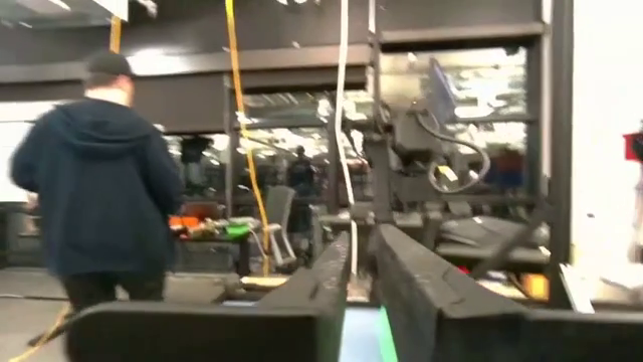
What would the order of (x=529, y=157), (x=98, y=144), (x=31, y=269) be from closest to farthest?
1. (x=98, y=144)
2. (x=529, y=157)
3. (x=31, y=269)

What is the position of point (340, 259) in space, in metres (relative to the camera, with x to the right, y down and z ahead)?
(0.004, 0.018, 0.079)

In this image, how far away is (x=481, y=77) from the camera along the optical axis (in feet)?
9.237

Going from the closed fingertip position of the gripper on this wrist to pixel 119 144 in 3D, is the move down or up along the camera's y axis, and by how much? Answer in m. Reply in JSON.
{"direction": "up", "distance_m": 0.167}

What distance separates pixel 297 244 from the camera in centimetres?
356.1

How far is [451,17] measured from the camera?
250.3 cm

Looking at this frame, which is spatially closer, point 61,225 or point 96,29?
point 61,225

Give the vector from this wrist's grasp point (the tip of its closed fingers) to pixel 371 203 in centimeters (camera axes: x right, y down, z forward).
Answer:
(6.2, 1.0, 39.4)

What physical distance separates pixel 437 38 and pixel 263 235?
2044mm

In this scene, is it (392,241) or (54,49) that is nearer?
(392,241)

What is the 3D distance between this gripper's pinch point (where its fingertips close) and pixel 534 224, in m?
0.684

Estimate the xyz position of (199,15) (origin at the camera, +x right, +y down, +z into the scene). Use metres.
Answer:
(-1.102, -1.488, 2.845)

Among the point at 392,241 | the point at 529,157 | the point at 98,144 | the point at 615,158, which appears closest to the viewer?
the point at 392,241

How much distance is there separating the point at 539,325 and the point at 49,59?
4.089 m

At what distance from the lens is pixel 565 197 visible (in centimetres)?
62.0

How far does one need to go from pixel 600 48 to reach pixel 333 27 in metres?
1.884

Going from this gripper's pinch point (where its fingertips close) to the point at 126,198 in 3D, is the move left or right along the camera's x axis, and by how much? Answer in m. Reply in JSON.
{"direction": "left", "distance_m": 0.754}

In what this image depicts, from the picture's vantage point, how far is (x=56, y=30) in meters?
2.971

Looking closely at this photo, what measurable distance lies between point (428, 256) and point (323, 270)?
2.8cm

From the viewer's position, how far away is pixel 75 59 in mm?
2980

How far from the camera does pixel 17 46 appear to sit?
2.993 metres

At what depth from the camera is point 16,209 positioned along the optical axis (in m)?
3.083

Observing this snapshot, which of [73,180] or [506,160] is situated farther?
[506,160]

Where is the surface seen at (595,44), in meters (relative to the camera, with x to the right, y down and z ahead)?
(1.704, -0.879, 2.026)

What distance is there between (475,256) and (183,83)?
299.9 cm

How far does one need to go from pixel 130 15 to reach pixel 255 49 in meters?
1.187

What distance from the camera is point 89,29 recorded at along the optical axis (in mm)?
2961
